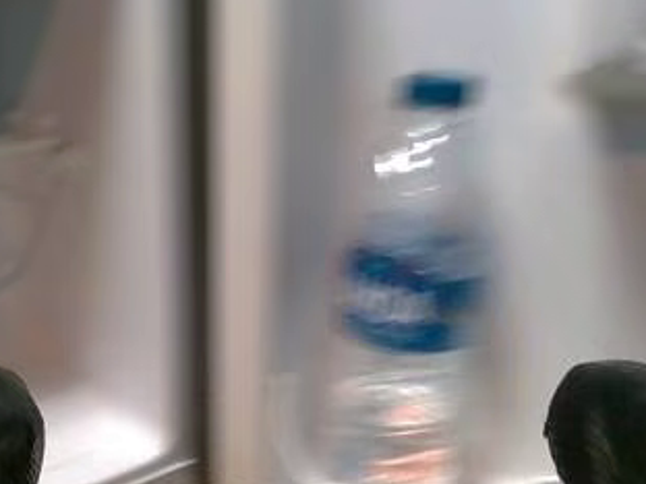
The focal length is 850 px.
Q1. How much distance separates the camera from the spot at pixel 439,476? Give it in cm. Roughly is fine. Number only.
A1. 40

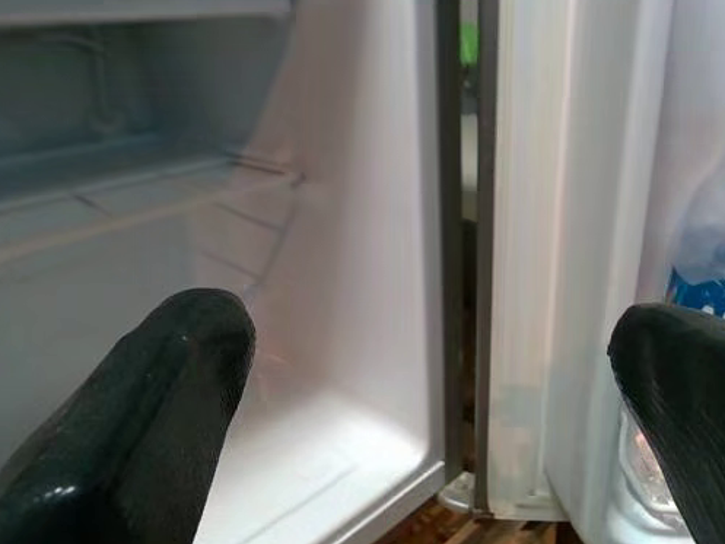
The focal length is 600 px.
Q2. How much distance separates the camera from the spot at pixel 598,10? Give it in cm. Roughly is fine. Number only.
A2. 21

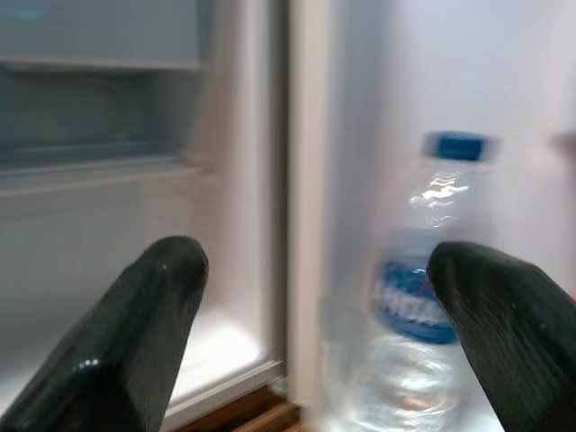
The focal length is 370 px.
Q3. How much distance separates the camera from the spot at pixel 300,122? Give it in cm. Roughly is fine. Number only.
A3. 25

